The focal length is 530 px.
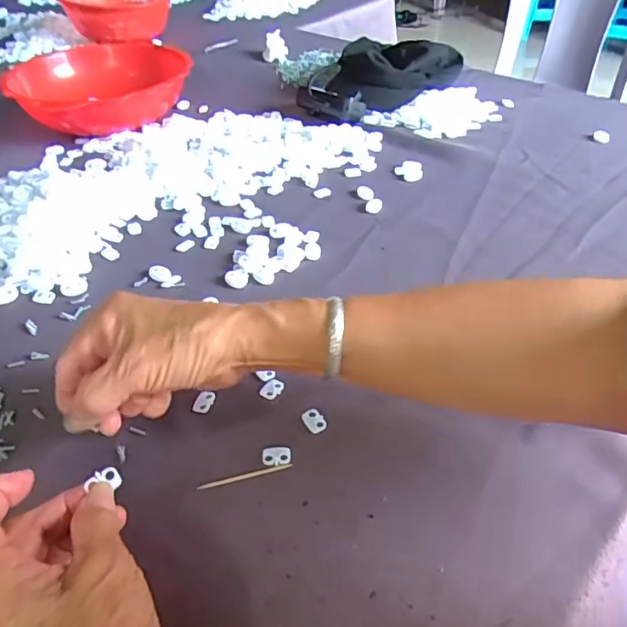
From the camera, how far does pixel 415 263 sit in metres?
0.513

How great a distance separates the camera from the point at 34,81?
28.08 inches

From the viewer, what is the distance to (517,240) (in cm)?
53.5

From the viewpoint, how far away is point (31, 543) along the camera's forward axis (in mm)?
269

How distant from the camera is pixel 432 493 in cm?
32.8

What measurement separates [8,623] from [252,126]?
63.9 centimetres

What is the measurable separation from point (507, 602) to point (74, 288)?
1.365 feet

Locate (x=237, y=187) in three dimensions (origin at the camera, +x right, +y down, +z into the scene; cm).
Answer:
(-8.8, -14.6, 61.4)

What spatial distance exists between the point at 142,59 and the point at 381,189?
43.9 cm

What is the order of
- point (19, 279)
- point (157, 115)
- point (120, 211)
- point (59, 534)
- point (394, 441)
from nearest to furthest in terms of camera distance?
point (59, 534)
point (394, 441)
point (19, 279)
point (120, 211)
point (157, 115)

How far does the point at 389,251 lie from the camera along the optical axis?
526mm

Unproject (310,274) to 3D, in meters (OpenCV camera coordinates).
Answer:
(-0.003, -0.036, 0.502)

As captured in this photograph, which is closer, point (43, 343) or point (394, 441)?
point (394, 441)

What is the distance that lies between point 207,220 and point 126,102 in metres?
0.240

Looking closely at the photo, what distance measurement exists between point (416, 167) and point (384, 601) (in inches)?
19.27

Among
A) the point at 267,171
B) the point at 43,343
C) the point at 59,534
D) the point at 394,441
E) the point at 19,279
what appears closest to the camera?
the point at 59,534

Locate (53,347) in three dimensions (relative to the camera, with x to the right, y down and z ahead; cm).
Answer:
(-20.9, 2.7, 42.9)

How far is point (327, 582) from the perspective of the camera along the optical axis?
0.293 m

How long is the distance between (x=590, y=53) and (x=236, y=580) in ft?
5.627

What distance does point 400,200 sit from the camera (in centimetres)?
58.9

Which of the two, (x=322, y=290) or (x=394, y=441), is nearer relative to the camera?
(x=394, y=441)

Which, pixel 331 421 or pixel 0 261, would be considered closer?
pixel 331 421

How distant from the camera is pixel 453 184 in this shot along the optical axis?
0.619m
